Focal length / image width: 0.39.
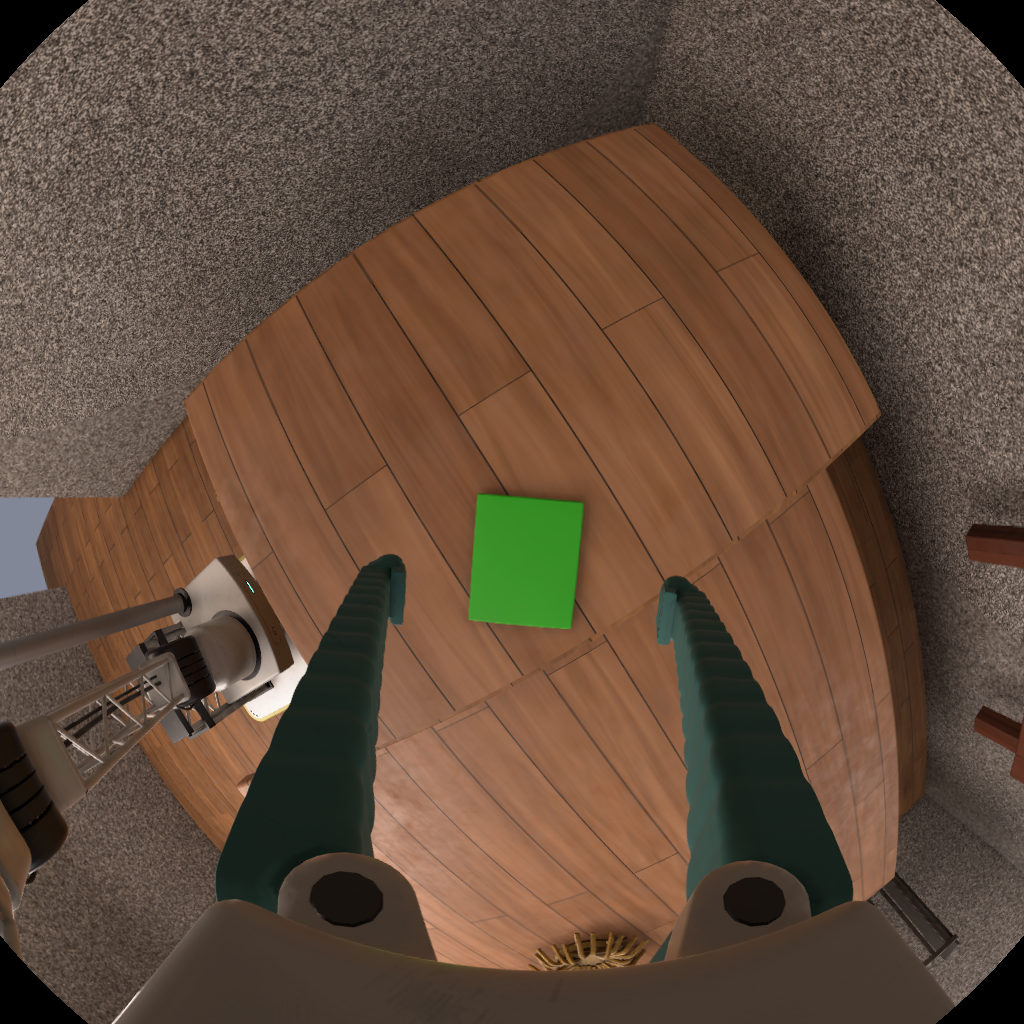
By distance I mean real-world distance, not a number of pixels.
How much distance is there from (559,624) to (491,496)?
7.07 inches

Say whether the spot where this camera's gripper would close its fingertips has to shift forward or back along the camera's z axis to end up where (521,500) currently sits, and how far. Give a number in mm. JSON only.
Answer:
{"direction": "forward", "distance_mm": 186}

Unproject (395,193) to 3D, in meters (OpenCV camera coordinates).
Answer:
(-0.422, -1.154, 1.087)

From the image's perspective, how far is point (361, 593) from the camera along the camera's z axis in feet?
0.66

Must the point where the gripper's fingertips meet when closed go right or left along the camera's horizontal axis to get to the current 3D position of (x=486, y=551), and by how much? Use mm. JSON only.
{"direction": "left", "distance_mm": 47}

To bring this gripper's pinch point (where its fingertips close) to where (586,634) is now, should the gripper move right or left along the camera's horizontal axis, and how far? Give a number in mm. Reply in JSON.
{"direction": "right", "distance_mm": 80}

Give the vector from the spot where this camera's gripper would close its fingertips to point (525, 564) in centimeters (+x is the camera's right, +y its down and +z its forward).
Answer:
(0.1, -0.1, 18.7)

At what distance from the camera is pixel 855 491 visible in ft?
4.16

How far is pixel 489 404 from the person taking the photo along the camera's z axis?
488 millimetres

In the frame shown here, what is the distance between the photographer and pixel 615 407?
1.577 feet

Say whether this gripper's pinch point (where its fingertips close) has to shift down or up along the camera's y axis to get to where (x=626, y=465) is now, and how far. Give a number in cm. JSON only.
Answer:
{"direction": "up", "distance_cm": 12.2}

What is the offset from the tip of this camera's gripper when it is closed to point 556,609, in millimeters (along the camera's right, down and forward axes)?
(39, 56, 187)

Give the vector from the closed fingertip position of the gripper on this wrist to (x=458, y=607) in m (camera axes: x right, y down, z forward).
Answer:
(-0.084, 0.057, 0.201)

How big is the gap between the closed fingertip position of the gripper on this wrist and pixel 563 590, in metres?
0.19

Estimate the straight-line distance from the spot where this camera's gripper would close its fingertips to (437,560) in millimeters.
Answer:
229

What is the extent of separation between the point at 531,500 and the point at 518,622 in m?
0.15

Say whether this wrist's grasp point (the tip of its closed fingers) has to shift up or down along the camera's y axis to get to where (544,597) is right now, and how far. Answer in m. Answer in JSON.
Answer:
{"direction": "down", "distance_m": 0.040}

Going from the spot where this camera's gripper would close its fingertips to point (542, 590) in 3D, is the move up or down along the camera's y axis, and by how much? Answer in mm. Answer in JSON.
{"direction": "down", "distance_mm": 32}

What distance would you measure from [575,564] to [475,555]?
0.12 metres

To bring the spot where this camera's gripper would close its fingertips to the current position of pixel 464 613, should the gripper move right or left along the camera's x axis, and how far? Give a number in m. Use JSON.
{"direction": "left", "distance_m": 0.076}
